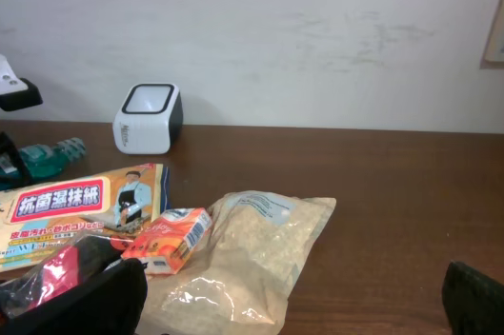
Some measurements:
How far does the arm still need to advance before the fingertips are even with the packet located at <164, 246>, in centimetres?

14.6 cm

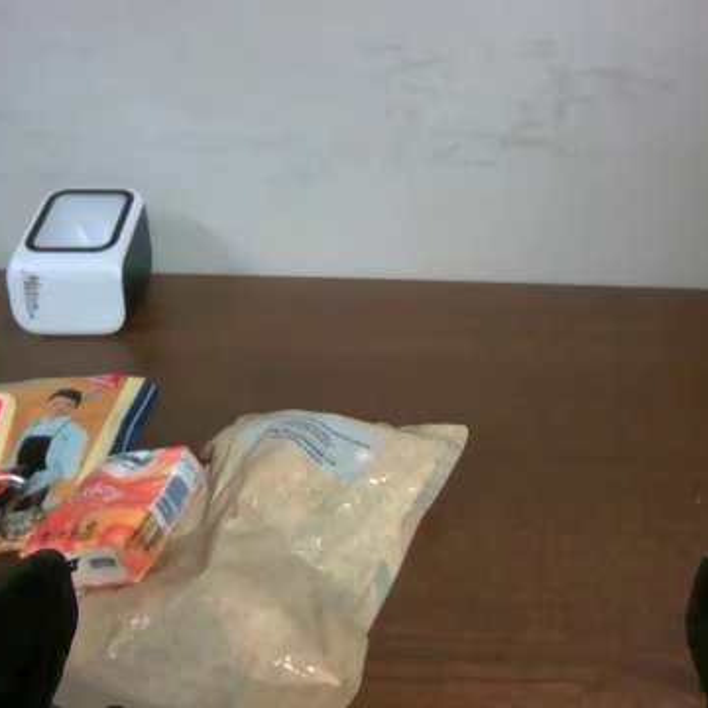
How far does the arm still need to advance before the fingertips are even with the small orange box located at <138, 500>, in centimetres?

16.3 cm

